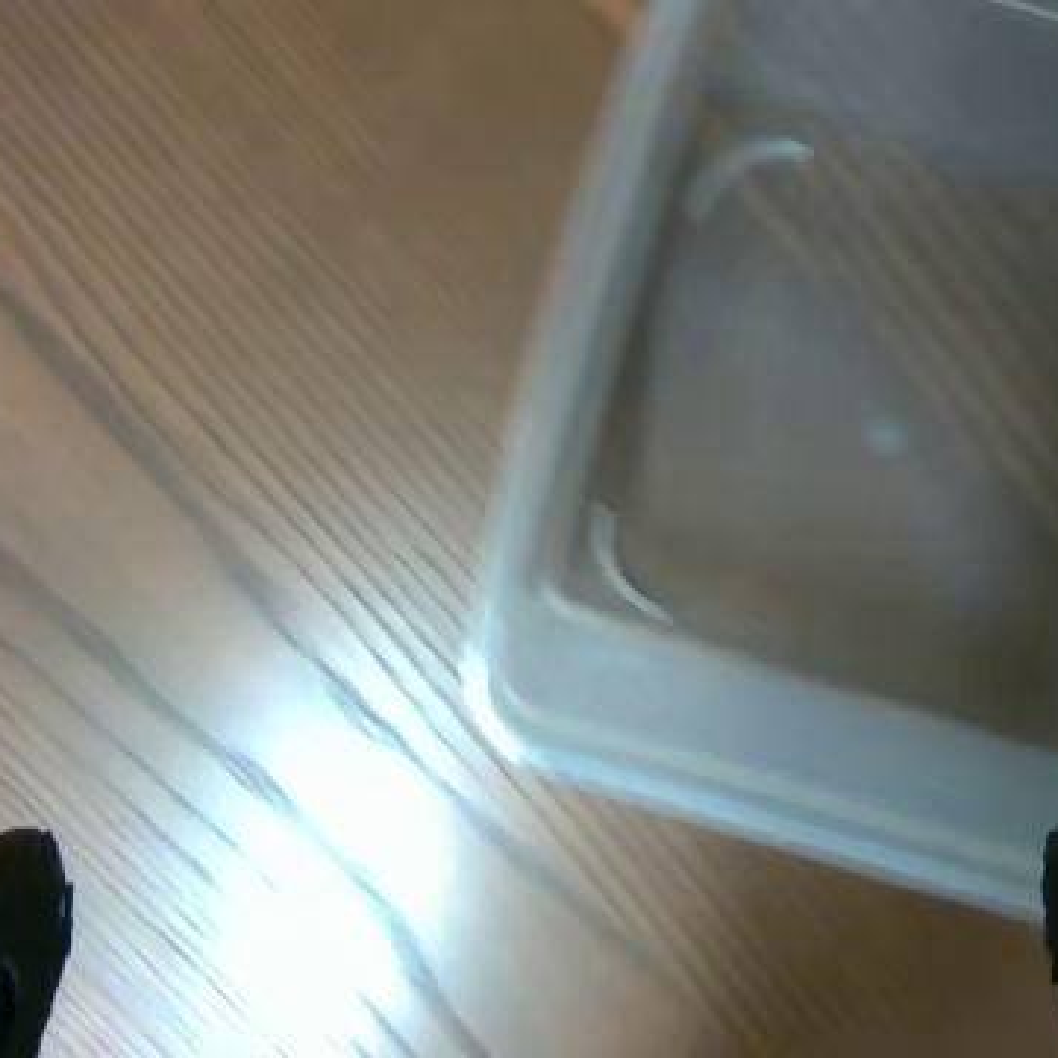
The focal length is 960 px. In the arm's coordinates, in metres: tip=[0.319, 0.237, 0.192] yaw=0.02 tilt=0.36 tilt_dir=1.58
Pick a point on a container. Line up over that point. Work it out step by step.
Container: pixel (1006, 501)
Going straight down, the gripper lands at: (576, 575)
Error right in the image ≈ 0.132 m
Error up in the image ≈ 0.025 m
Image right, in the arm's axes = (cos(yaw), sin(yaw)) = (cos(0.02), sin(0.02)) = (1.000, 0.020)
Image up, in the arm's axes = (-sin(yaw), cos(yaw)) = (-0.020, 1.000)
Move = error right × image right + error up × image up = 0.132 × (1.000, 0.020) + 0.025 × (-0.020, 1.000) = (0.132, 0.028) m
Target = tip + move = (0.319, 0.237) + (0.132, 0.028) = (0.451, 0.265) m
Distance to move = √(0.132² + 0.028²) = 0.135 m
Lined up before the move (within 0.02 m)? 0.135 ≥ 0.02, so no
